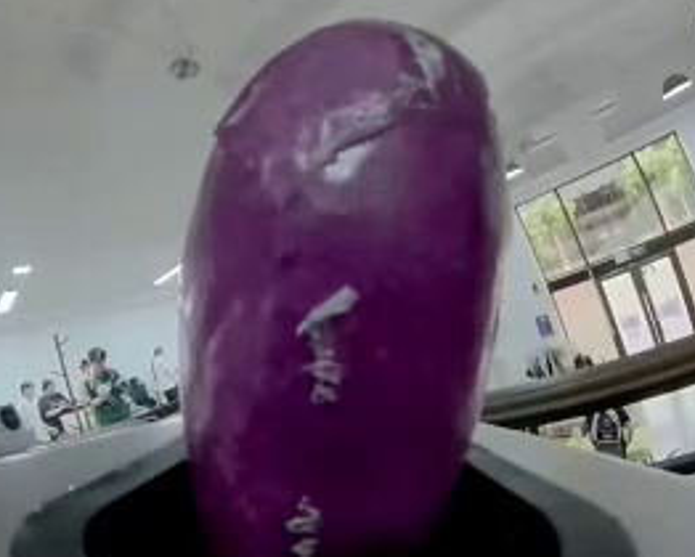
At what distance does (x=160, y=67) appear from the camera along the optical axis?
2441 millimetres

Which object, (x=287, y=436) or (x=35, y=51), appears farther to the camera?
(x=35, y=51)

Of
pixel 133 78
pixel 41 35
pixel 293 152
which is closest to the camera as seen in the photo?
pixel 293 152

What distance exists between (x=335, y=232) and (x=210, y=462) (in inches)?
2.08

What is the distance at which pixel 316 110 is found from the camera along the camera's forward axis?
0.061m

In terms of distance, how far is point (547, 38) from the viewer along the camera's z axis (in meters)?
3.938

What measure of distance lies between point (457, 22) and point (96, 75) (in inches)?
129.89

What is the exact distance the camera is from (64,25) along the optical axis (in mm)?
1748

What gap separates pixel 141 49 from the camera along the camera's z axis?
222.2 centimetres

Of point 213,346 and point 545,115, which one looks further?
point 545,115

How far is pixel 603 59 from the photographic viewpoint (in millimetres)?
4556

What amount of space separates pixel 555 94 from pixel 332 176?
659.8 centimetres

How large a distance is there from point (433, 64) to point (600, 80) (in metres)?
6.754

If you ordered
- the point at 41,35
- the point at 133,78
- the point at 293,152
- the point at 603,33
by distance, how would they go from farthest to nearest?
the point at 603,33
the point at 133,78
the point at 41,35
the point at 293,152

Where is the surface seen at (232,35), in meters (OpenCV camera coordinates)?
(-0.856, -1.779, 2.536)

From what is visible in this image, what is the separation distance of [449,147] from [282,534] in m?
0.078

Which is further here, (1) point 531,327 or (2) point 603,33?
(1) point 531,327

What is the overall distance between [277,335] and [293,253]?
1.4 centimetres

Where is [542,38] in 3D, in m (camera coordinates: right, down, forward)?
(2.357, -2.763, 3.937)

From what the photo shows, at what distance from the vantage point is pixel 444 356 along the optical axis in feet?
0.229

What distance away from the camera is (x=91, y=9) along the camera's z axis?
1.757 meters

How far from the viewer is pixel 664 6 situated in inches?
137.41

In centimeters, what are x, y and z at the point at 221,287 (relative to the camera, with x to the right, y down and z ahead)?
(-2.2, 0.2, 6.8)
